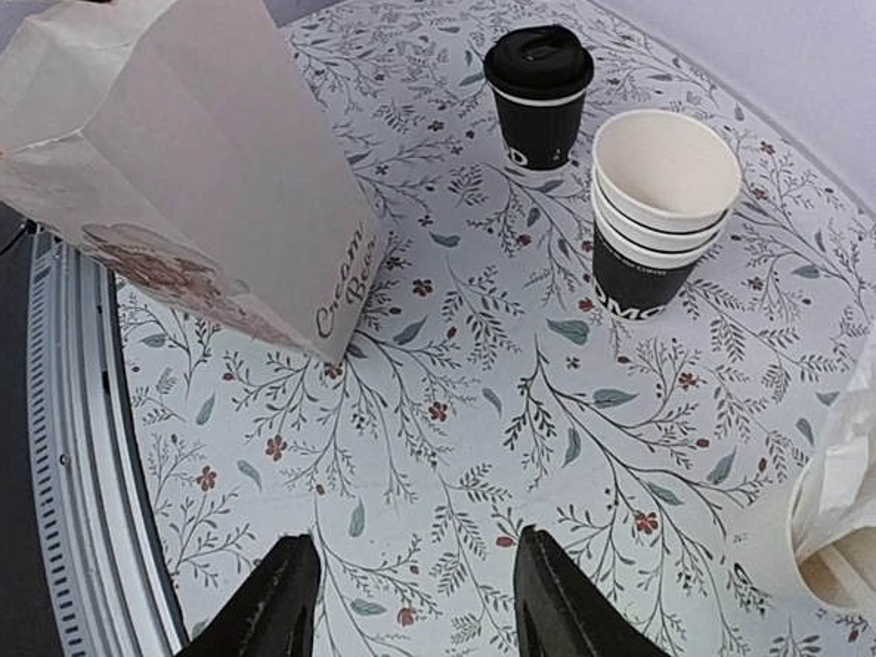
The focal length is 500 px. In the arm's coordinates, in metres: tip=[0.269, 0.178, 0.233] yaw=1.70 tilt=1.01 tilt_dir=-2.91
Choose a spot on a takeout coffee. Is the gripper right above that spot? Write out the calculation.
Takeout coffee: pixel (538, 93)
Going straight down, the gripper lands at: (473, 572)
Offset right in the picture ≈ 0.083 m
Offset up in the picture ≈ 0.306 m
Picture right, in the arm's axes = (cos(yaw), sin(yaw)) = (cos(1.70), sin(1.70)) = (-0.129, 0.992)
Picture up, in the arm's axes = (-sin(yaw), cos(yaw)) = (-0.992, -0.129)
Move = offset right × picture right + offset up × picture up = 0.083 × (-0.129, 0.992) + 0.306 × (-0.992, -0.129) = (-0.314, 0.043) m
Goal = tip + move = (0.269, 0.178) + (-0.314, 0.043) = (-0.045, 0.221) m
Length of the move = √((-0.314)² + 0.043²) = 0.317 m
Lined up (within 0.02 m)? 0.317 ≥ 0.02, so no
